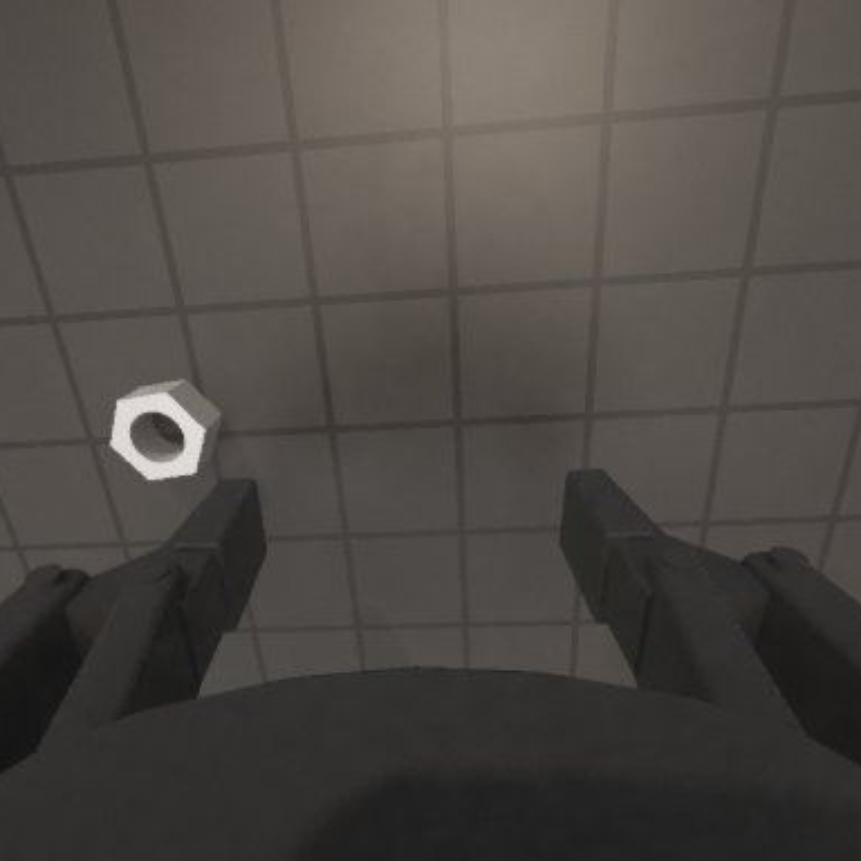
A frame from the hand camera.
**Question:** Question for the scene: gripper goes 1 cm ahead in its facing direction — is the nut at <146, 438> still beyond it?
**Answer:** Yes

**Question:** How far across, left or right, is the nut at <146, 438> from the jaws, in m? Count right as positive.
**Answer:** -0.061

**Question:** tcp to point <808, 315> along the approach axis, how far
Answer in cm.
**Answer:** 1.9

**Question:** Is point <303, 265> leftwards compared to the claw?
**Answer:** Yes

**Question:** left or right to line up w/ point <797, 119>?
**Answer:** right

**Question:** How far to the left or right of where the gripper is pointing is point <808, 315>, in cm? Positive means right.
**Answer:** 8.2

